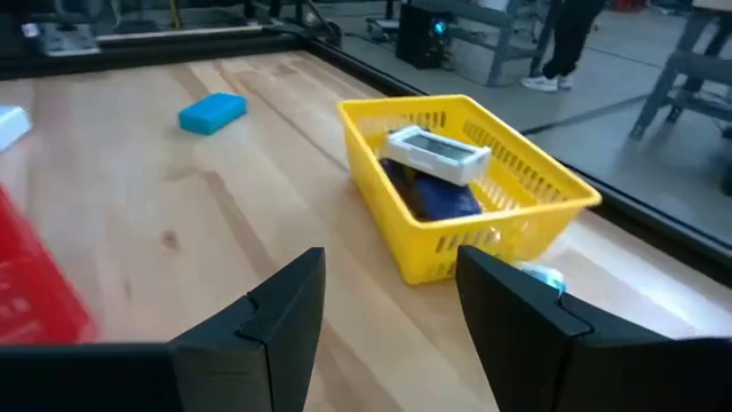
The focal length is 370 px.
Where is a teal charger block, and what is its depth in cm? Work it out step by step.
Position in the image: (217, 110)
Edge pixels: (184, 129), (243, 97)
Span in the image = sqrt((243 - 184)^2 + (129 - 97)^2) = 67 px
Physical span: about 6.8 cm
Depth = focal length * physical span / span in the image = 370 * 6.8 / 67 = 37.6 cm
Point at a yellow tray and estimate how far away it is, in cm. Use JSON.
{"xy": [532, 195], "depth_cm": 23.6}
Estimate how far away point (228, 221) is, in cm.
25.0
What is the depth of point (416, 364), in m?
0.178
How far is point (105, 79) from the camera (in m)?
0.444
